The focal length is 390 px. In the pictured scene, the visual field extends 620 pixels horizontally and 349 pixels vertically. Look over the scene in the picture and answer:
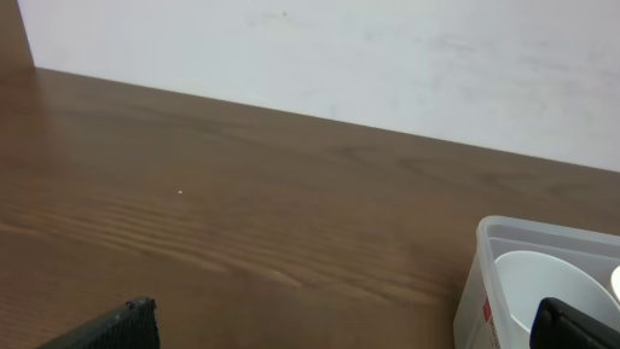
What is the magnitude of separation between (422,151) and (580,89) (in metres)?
0.225

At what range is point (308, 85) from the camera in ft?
1.882

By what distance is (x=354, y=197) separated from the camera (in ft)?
1.437

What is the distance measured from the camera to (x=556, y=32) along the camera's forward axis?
1.549 feet

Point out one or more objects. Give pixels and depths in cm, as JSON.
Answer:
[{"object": "white wall", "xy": [434, 36], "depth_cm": 50.4}]

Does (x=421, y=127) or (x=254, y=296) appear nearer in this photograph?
(x=254, y=296)

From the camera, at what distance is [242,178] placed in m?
0.448

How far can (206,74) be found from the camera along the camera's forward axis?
1.965 feet

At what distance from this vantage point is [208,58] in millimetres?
586

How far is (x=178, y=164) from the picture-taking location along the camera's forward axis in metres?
0.459

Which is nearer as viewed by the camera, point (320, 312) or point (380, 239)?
point (320, 312)

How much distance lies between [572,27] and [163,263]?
53.4 centimetres

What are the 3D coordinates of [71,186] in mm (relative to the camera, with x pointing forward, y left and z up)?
(404, 234, -12)

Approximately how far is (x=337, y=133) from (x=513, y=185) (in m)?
0.249

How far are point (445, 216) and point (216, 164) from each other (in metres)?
0.268

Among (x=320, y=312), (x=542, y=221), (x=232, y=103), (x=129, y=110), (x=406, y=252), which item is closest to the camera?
(x=320, y=312)

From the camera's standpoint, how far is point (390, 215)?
1.363 feet

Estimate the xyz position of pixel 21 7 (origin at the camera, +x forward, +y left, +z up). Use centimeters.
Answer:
(60.9, 42.2, 24.4)
